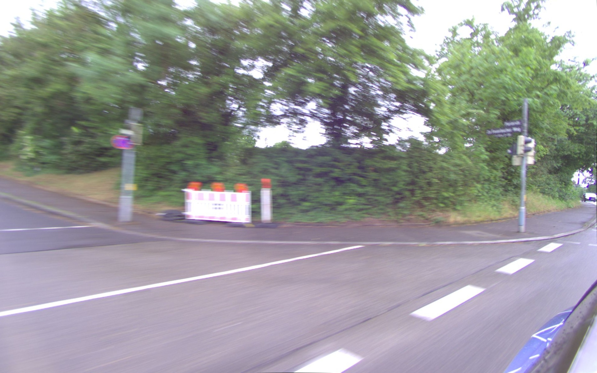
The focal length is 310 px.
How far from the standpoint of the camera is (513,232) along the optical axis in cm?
960

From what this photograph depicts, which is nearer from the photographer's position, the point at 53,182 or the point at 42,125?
the point at 53,182

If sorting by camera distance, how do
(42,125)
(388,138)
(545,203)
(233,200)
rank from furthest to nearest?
1. (42,125)
2. (545,203)
3. (388,138)
4. (233,200)

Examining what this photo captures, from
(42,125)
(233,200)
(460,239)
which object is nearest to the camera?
(460,239)

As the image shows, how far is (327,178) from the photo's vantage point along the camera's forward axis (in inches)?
418

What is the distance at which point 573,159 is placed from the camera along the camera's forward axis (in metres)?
24.9

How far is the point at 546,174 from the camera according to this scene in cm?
2027

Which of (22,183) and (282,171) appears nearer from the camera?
(282,171)

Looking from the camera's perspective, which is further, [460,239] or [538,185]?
[538,185]

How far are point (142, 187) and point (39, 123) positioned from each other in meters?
10.3

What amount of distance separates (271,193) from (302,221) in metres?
1.38

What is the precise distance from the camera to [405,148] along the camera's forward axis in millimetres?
10524

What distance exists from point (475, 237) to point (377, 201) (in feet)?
9.78

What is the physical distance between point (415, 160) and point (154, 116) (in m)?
9.65

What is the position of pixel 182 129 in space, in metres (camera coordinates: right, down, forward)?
(-4.35, -2.01, 12.02)

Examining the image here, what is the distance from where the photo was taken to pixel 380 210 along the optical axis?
10.4 metres

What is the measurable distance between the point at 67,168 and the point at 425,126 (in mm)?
18793

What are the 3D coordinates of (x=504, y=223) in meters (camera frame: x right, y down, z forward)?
(7.65, 1.43, 11.26)

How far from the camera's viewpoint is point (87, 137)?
1802cm

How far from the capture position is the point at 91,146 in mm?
17461

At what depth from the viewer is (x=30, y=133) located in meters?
19.1

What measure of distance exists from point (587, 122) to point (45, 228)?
32508mm

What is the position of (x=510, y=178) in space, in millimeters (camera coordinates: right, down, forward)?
(11637, -239, 16604)
